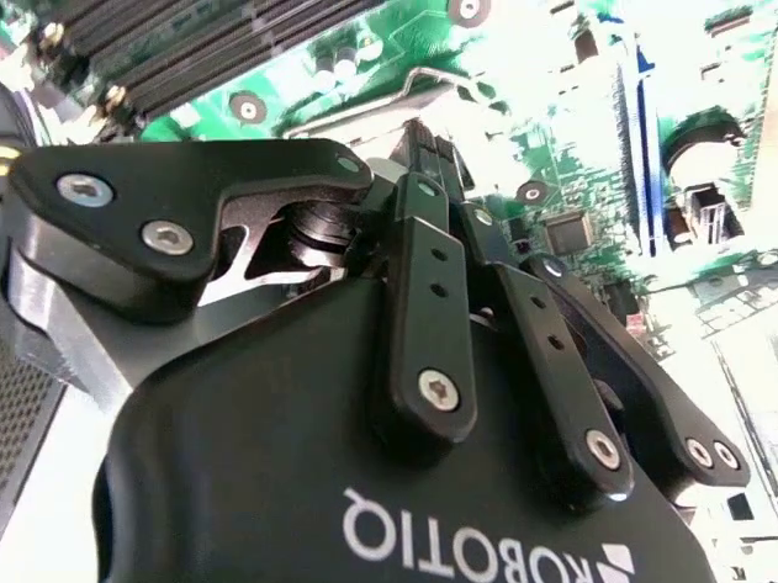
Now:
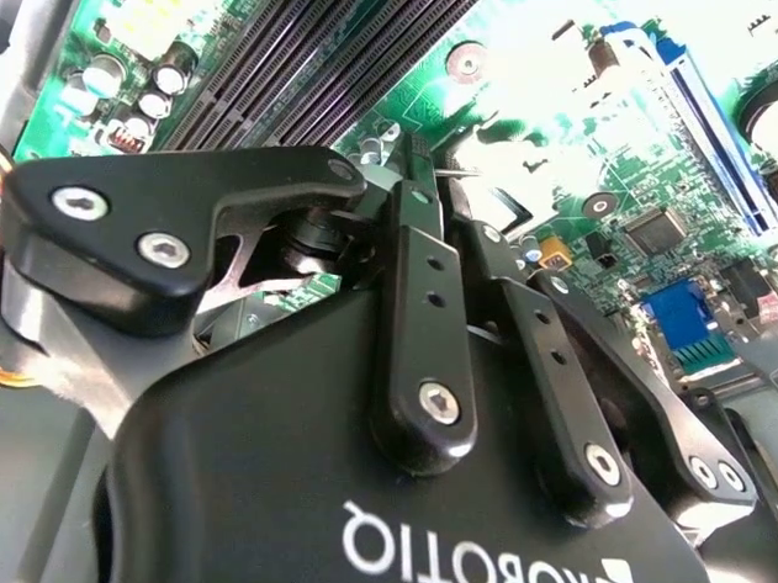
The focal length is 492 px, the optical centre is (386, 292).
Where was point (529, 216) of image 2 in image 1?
[471, 184]
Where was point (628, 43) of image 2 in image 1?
[615, 38]
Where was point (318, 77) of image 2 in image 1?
out of view
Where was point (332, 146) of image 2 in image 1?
[307, 41]
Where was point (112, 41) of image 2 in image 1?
out of view
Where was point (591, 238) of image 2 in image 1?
[514, 222]
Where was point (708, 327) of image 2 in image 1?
hidden
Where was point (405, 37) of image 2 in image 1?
out of view
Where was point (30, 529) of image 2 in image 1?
out of view
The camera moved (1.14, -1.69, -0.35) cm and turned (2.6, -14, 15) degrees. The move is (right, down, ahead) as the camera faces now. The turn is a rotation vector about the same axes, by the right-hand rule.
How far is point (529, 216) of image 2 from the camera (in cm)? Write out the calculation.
In image 1: (471, 184)
Lens distortion: small
Corrected for the turn = (471, 184) rotated by (-2.6, 14, -15) degrees = (569, 165)
Disparity in y = 165 - 216 = -51 px
Pixels from centre = 165 - 292 = -127 px
Depth = (focal length × move down - pixels from centre × move ahead) / disparity = (492 × (-1.69) - (-127) × (-0.35)) / (-51) = (-831.48 - 44.45) / (-51) = -875.93 / (-51) = 17.2 cm
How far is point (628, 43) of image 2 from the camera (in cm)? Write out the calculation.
In image 1: (615, 38)
Lens distortion: small
Corrected for the turn = (615, 38) rotated by (-2.6, 14, -15) degrees = (687, -40)
Disparity in y = -40 - 43 = -83 px
Pixels from centre = -40 - 292 = -332 px
Depth = (focal length × move down - pixels from centre × move ahead) / disparity = (492 × (-1.69) - (-332) × (-0.35)) / (-83) = (-831.48 - 116.2) / (-83) = -947.68 / (-83) = 11.4 cm
